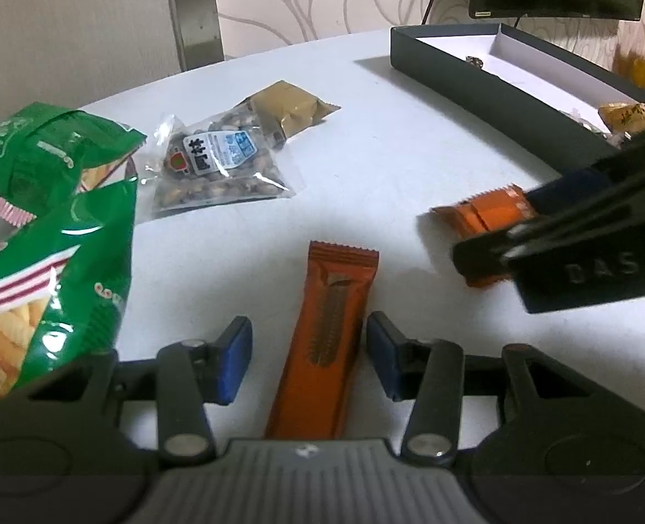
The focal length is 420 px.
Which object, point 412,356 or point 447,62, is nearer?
point 412,356

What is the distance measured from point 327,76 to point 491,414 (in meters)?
0.34

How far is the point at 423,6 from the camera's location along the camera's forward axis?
648 millimetres

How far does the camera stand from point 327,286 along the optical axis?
18.0cm

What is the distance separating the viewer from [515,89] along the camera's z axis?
26.4 cm

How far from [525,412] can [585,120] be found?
14.11 inches

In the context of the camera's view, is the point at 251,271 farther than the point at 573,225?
Yes

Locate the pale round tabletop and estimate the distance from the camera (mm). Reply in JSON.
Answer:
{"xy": [386, 172], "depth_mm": 261}

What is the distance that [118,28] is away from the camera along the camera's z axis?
40.1cm

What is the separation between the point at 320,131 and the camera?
0.983 feet

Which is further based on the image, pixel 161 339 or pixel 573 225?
pixel 161 339

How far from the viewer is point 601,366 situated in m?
0.15

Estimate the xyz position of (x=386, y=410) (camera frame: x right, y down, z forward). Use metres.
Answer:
(0.025, 0.057, 0.152)

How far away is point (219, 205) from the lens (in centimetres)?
24.2

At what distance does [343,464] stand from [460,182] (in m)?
0.23

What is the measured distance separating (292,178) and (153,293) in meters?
0.11

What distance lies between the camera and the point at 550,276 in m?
0.10

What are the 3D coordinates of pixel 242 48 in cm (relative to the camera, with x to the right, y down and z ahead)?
(-11.9, -31.8, 55.3)

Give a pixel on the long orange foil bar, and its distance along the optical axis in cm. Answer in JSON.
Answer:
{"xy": [328, 322], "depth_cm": 16.6}
